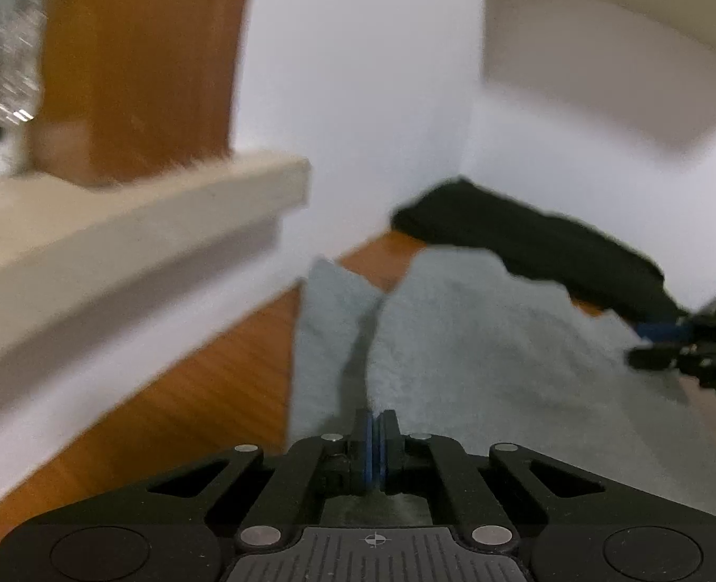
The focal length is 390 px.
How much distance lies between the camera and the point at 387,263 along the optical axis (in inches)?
14.52

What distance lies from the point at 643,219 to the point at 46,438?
84.2cm

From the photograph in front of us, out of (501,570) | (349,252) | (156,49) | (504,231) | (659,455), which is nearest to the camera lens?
(501,570)

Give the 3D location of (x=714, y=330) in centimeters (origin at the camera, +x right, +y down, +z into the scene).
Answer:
(28.1, 2.3, 21.6)

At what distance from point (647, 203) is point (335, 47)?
63.4 cm

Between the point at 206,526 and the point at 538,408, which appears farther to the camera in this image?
the point at 538,408

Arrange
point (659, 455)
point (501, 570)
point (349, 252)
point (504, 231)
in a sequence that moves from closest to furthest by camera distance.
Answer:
1. point (501, 570)
2. point (659, 455)
3. point (349, 252)
4. point (504, 231)

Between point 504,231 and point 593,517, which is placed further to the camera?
point 504,231

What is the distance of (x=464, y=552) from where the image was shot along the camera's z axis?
2.13 inches

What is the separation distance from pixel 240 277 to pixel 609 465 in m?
0.257

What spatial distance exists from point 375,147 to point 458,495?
1.165 ft

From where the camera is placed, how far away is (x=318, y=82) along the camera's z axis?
0.838 feet

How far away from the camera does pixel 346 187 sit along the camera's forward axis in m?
0.357

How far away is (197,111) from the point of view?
154mm

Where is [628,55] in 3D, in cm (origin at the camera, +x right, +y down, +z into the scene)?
(46.6, -43.5, 48.3)

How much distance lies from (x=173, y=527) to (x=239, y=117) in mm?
206

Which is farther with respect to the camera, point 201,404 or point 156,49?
point 201,404

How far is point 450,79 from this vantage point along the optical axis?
491mm

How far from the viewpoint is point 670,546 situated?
4.2 centimetres

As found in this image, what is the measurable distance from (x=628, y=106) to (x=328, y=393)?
27.90 inches

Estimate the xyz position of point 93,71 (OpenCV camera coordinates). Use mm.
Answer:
(-103, -88, 111)

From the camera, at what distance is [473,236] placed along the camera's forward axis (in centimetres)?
43.6

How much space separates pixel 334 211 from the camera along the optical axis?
0.352 m
